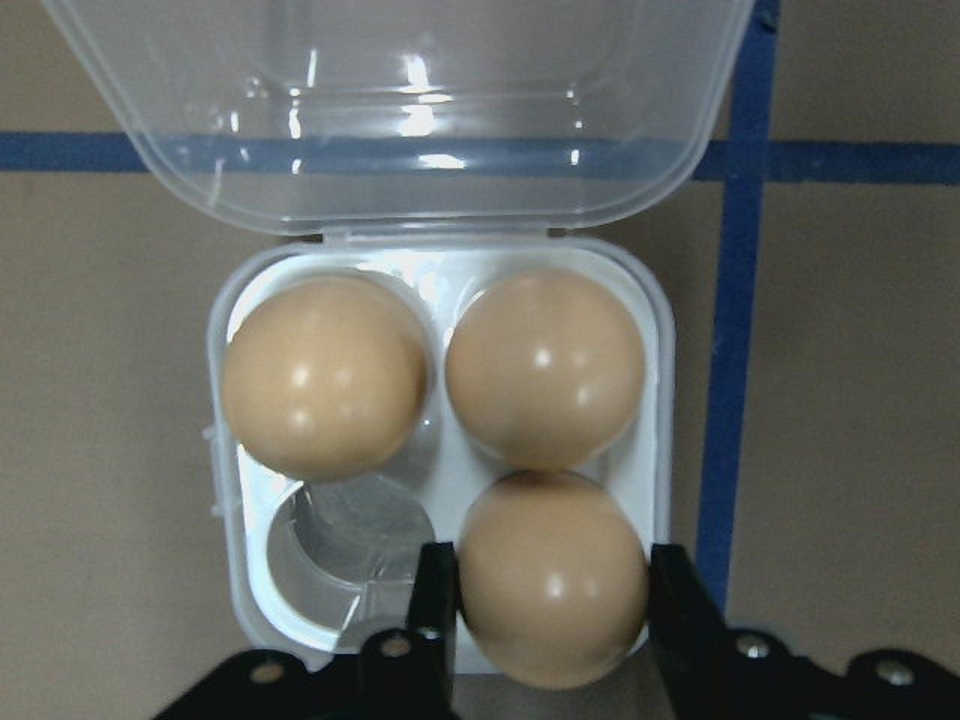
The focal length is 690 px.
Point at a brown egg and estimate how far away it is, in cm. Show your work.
Pixel: (551, 551)
Edge pixels: (461, 581), (647, 581)
Size in the image = 647 − 461 = 186 px
Physical size ≈ 3.8 cm
Distance from the camera = focal length × physical size ÷ size in the image = 690 × 3.8 ÷ 186 = 14.1 cm
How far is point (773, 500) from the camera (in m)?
0.192
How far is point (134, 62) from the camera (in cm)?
17.3
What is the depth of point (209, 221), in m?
0.181
